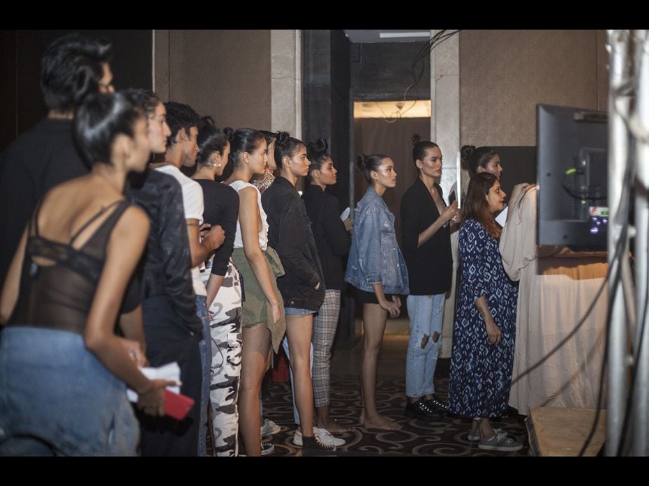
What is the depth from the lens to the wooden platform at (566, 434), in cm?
286.7
